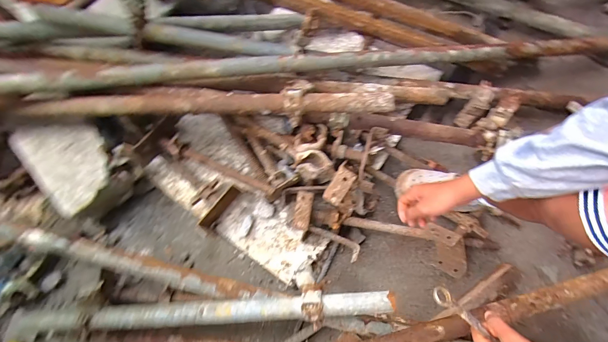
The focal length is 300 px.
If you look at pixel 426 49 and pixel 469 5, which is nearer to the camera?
pixel 426 49

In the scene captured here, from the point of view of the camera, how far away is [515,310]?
0.737m

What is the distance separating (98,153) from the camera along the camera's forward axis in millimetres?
825

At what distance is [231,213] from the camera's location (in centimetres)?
93.1

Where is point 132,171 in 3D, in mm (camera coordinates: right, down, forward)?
(-509, 2, 896)

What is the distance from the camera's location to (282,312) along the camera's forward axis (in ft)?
2.289

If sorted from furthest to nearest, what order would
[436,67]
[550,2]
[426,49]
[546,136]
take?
[550,2] → [436,67] → [426,49] → [546,136]

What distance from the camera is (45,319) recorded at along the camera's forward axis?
760 mm

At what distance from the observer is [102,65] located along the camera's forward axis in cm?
81.7

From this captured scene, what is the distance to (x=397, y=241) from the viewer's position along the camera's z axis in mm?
945

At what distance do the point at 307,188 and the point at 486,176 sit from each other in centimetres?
49.7

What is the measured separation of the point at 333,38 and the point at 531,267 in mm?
971

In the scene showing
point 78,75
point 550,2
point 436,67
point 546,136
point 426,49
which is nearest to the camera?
point 546,136

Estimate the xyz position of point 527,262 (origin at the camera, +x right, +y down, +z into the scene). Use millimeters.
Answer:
(690, 281, 929)

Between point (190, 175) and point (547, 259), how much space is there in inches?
44.73

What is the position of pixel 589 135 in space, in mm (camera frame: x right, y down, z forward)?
(341, -43, 360)

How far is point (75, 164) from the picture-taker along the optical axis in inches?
32.19

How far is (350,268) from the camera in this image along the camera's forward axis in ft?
3.015

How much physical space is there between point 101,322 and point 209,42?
771 mm

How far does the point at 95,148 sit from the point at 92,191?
0.118 m

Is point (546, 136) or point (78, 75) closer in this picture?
point (546, 136)

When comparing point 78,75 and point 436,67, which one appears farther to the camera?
point 436,67

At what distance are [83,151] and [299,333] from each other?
2.559ft
